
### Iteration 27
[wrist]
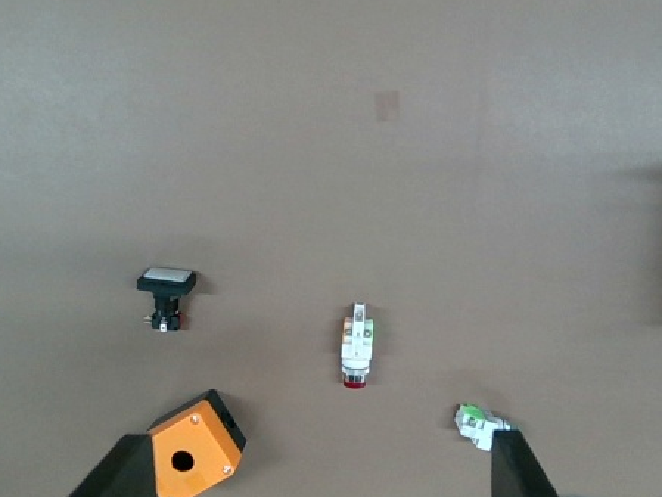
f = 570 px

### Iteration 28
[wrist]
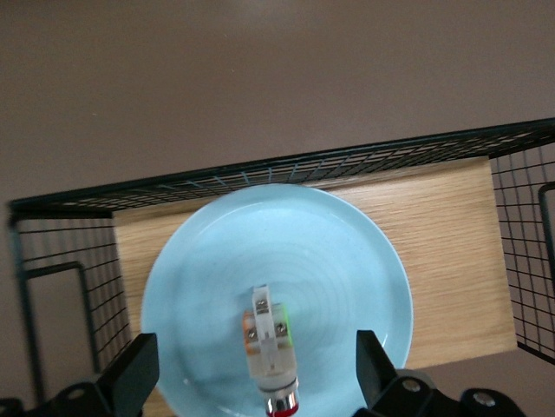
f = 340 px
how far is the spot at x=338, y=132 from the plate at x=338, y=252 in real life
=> Roughly 21.2 cm
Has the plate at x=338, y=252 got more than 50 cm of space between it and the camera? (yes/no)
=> No
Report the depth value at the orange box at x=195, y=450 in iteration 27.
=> Roughly 55.5 cm
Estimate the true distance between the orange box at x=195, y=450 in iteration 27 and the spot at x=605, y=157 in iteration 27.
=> Roughly 49.8 cm
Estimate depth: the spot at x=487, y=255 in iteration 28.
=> Roughly 28.2 cm
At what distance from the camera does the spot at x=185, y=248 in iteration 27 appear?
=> Roughly 59.8 cm
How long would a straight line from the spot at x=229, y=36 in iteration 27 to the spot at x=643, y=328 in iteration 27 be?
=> Roughly 52.4 cm
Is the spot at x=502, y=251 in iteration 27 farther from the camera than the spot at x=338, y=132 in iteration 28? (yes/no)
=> Yes
